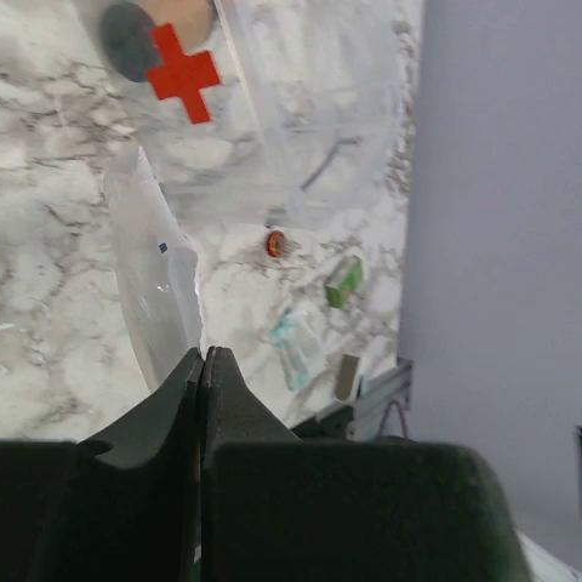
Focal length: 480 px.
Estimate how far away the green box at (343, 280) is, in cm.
58.0
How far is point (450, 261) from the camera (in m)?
0.72
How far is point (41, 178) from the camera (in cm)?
28.3
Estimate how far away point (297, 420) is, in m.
0.55
